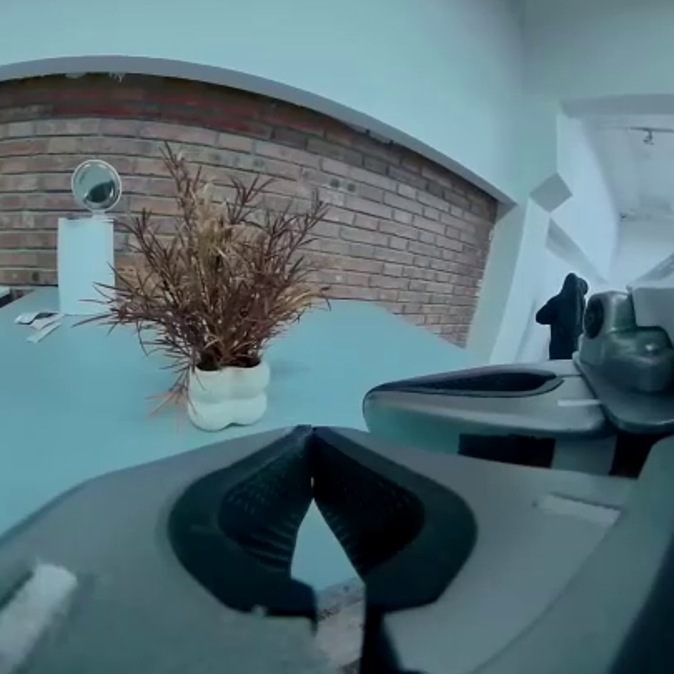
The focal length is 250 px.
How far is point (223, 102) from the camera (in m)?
0.638
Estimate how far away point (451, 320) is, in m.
1.339
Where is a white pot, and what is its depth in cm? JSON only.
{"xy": [232, 395], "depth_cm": 24.8}
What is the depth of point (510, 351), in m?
1.376
